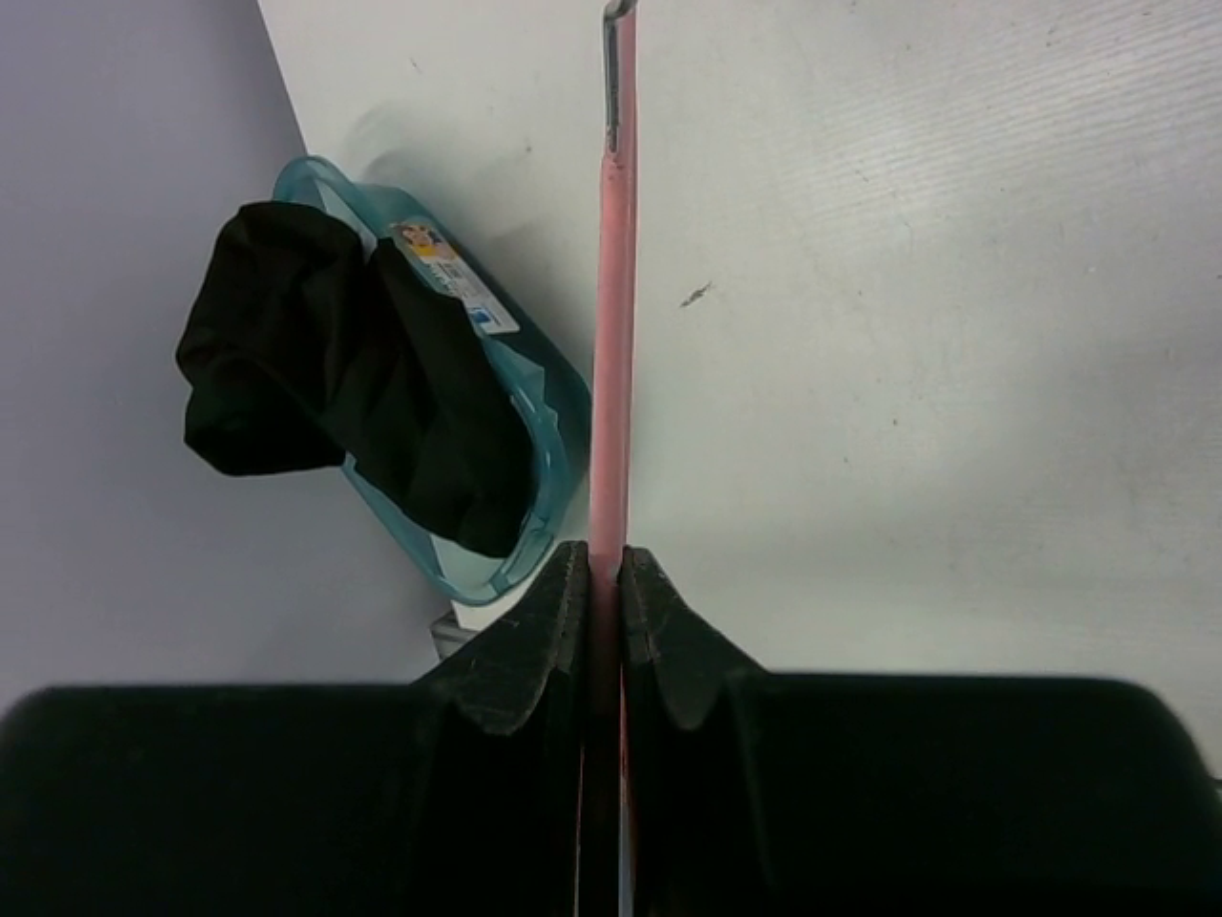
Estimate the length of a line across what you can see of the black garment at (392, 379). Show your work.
Real size ≈ 23.6 cm
Opposite edges: (192, 316), (522, 420)
Size in the image = √((522 - 192)² + (420 - 316)²) = 346 px
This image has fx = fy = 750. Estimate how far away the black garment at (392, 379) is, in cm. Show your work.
Distance from the camera = focal length × real size / size in the image = 750 × 23.6 / 346 = 51.2 cm
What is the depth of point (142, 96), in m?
0.664
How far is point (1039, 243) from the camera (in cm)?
34.6
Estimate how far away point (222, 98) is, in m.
0.716
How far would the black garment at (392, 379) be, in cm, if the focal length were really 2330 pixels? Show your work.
Distance from the camera = focal length × real size / size in the image = 2330 × 23.6 / 346 = 158.9 cm
